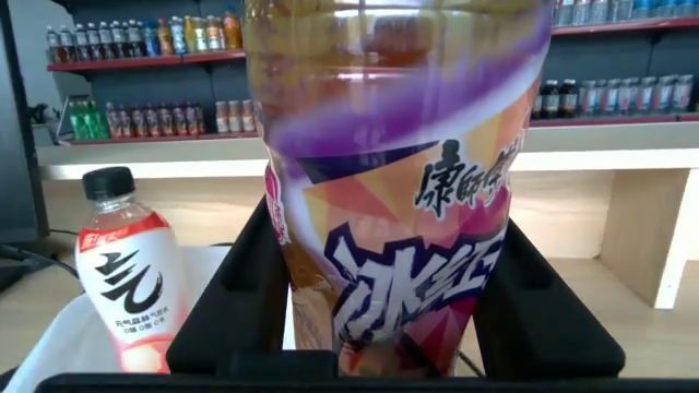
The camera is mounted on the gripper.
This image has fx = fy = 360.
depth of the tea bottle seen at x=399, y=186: 65 mm
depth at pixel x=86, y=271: 226 mm
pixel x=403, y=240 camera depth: 71 mm
